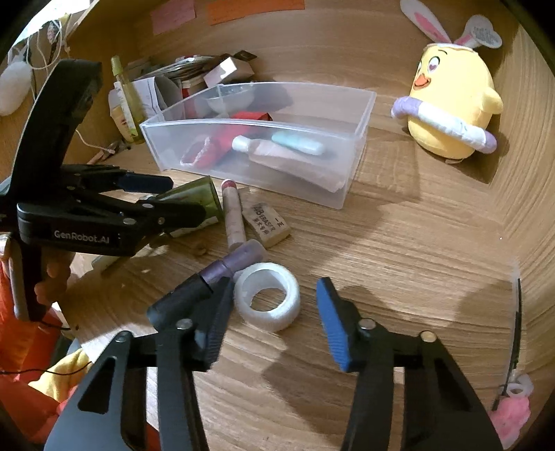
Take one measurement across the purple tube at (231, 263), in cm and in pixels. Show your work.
True span ≈ 4.6 cm
Edge pixels: (203, 279), (263, 246)
Span in pixels = √((263 − 203)² + (279 − 246)²) = 68 px
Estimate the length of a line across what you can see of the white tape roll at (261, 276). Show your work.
True span ≈ 4.0 cm
Edge pixels: (267, 262), (267, 331)
Span in pixels = 331 − 262 = 69 px
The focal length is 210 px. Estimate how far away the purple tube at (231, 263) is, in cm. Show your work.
Depth = focal length × true span / span in pixels = 210 × 4.6 / 68 = 14.2 cm
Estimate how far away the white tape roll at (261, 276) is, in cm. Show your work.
Depth = focal length × true span / span in pixels = 210 × 4.0 / 69 = 12.2 cm
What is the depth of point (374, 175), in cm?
21.1
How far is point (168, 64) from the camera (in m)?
0.375
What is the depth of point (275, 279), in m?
0.129
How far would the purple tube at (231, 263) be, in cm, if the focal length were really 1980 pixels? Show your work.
Depth = focal length × true span / span in pixels = 1980 × 4.6 / 68 = 133.9 cm
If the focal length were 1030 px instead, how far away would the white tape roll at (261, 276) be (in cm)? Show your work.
Depth = focal length × true span / span in pixels = 1030 × 4.0 / 69 = 59.7 cm
